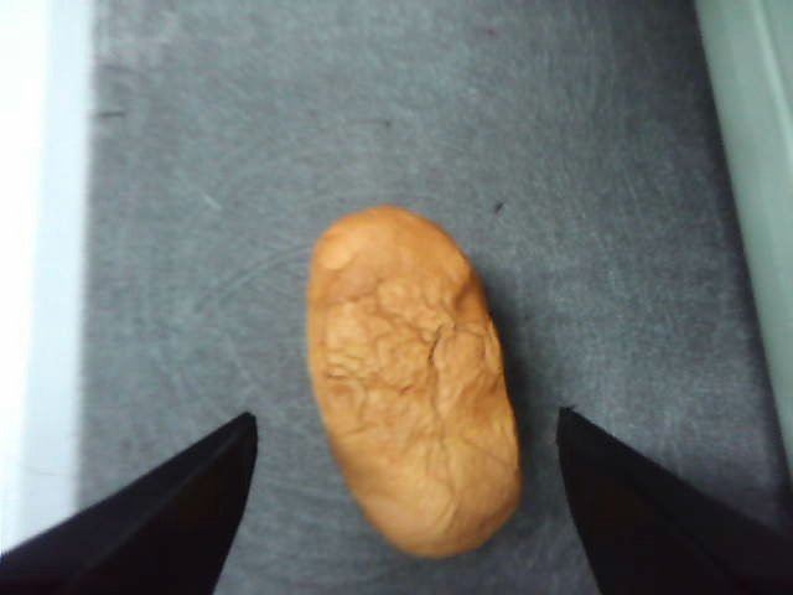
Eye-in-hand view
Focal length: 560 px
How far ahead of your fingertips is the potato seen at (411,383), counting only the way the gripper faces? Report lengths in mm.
16mm

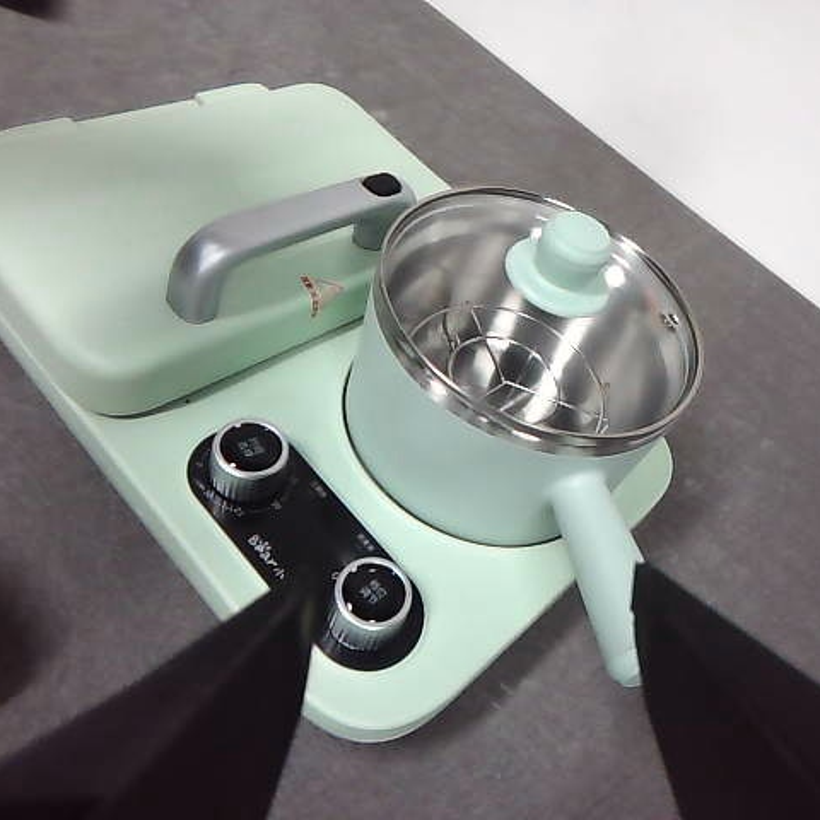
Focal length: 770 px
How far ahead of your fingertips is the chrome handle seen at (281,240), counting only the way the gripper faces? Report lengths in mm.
259mm

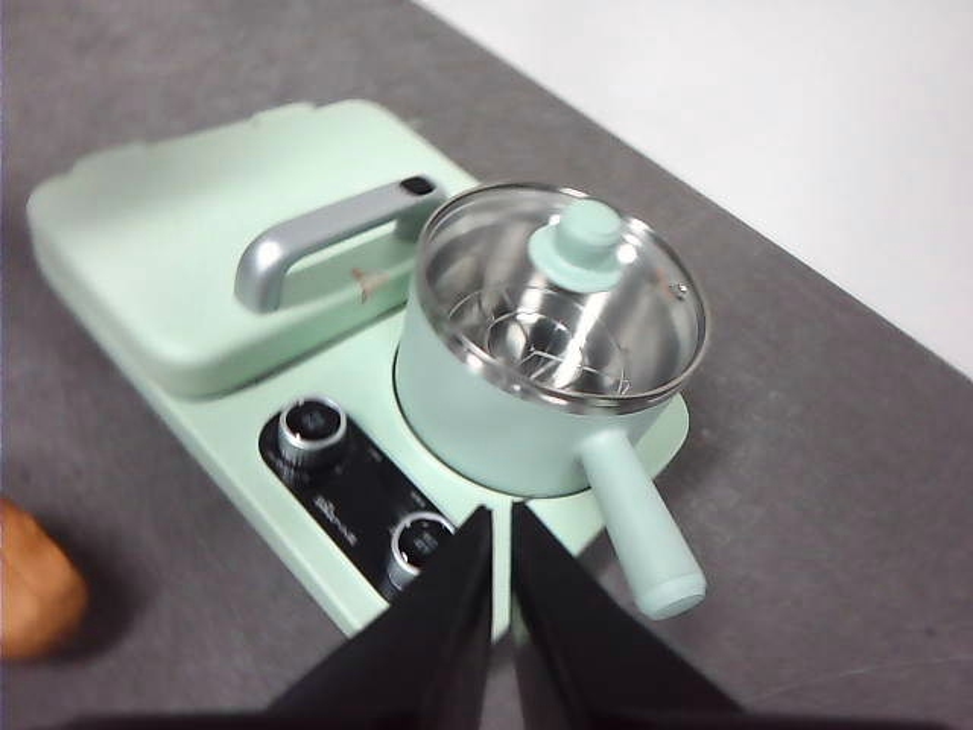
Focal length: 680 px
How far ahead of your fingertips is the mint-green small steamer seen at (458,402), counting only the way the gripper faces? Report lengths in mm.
199mm

